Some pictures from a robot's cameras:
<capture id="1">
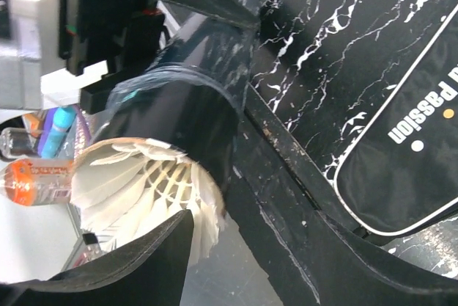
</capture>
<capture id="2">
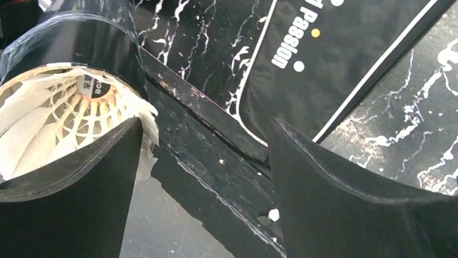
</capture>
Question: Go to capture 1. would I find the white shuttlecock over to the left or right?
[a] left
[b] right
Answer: a

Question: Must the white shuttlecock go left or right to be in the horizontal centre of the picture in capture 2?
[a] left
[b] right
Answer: b

